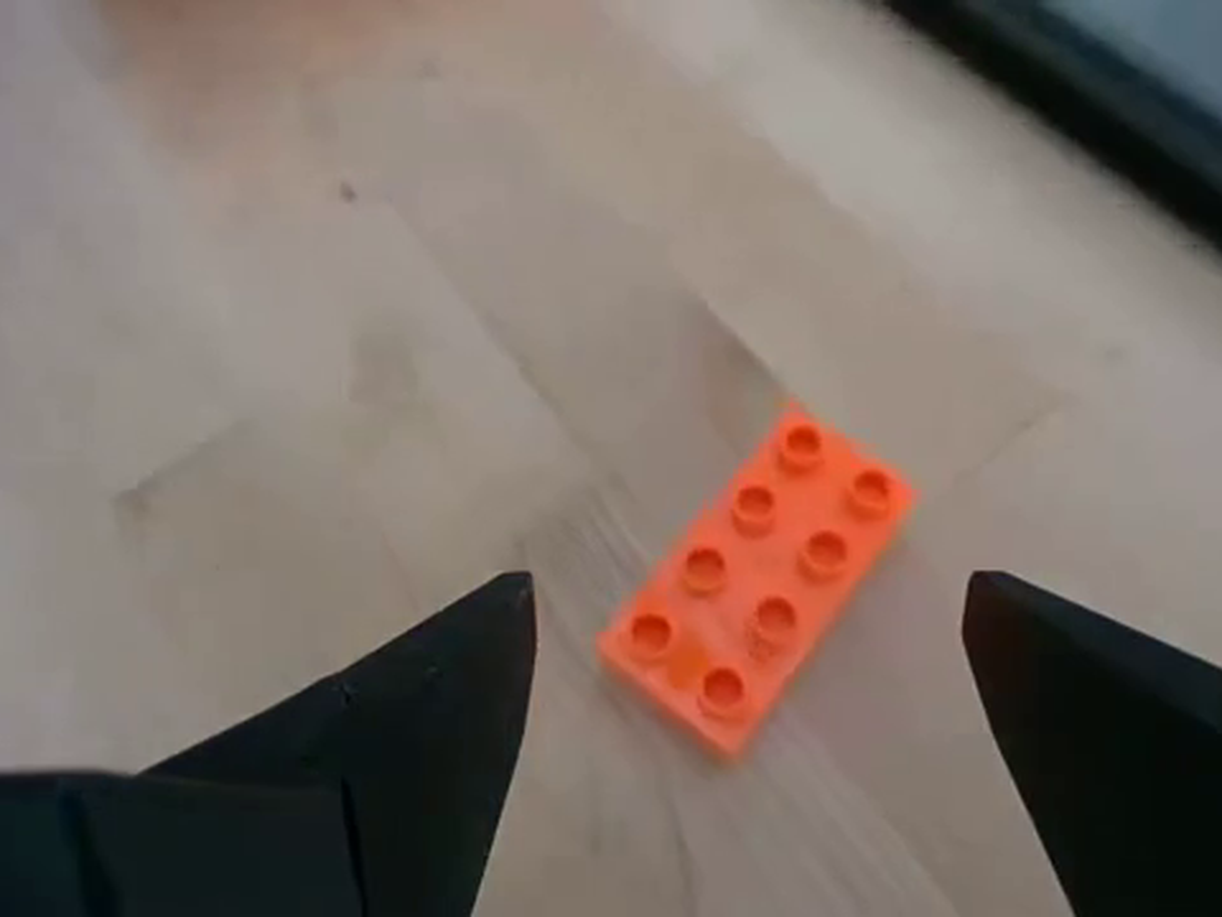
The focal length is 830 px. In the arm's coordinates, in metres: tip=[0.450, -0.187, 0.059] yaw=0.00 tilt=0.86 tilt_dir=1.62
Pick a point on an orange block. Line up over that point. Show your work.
Orange block: pixel (709, 640)
Spot straight below the gripper: (744, 675)
Gap right in the picture: about -0.006 m
Gap up in the picture: about 0.006 m
Picture right, in the arm's axes = (cos(yaw), sin(yaw)) = (cos(0.00), sin(0.00)) = (1.000, 0.000)
Picture up, in the arm's axes = (-sin(yaw), cos(yaw)) = (0.000, 1.000)
Move = gap right * picture right + gap up * picture up = -0.006 * (1.000, 0.000) + 0.006 * (0.000, 1.000) = (-0.006, 0.006) m
New position = tip + move = (0.450, -0.187) + (-0.006, 0.006) = (0.444, -0.181) m
Length of the move = sqrt((-0.006)^2 + 0.006^2) = 0.008 m
Already lined up (within 0.02 m)? 0.008 < 0.02, so yes
